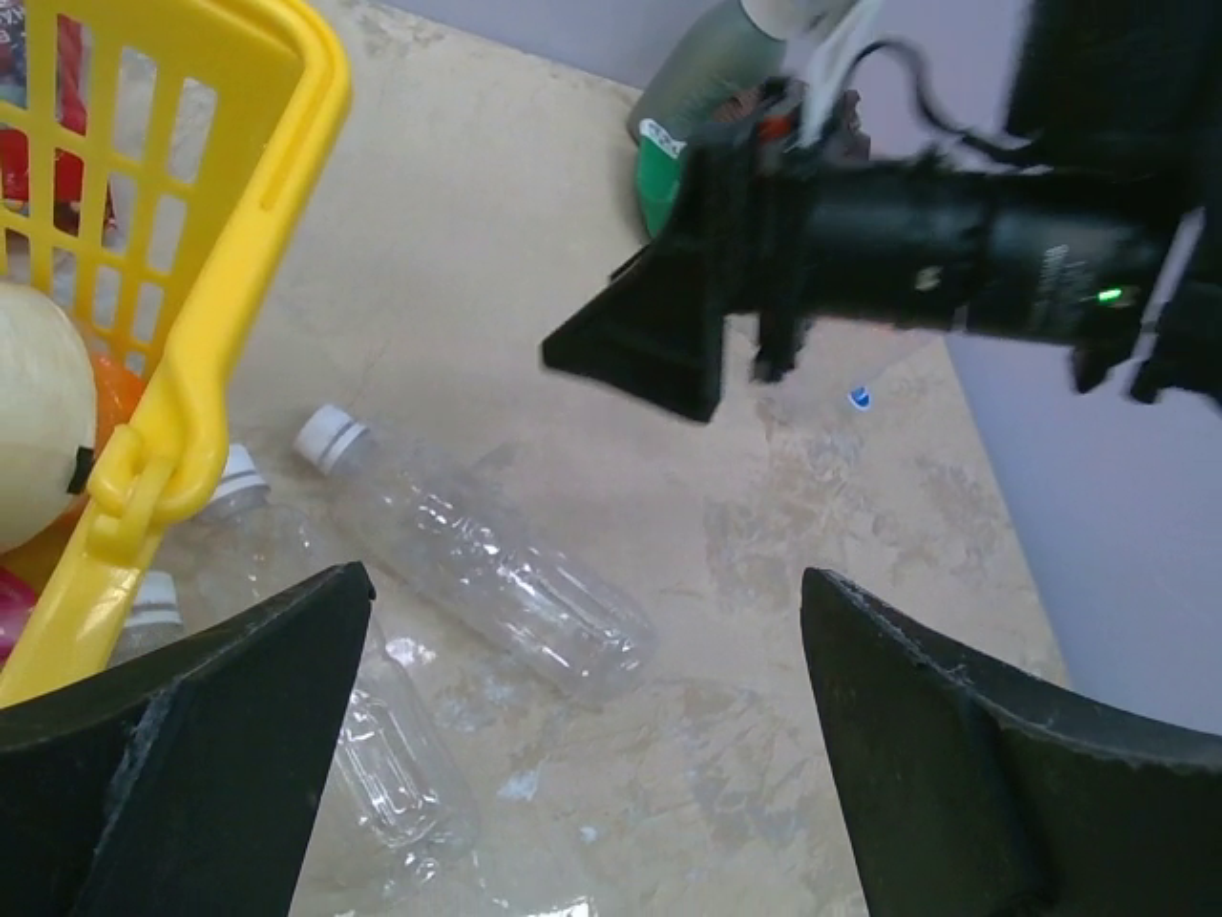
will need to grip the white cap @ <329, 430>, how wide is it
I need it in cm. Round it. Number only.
3
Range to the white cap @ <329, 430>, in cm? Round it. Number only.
37
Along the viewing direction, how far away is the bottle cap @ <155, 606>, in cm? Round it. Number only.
31
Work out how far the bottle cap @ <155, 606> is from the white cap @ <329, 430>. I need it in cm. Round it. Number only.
11
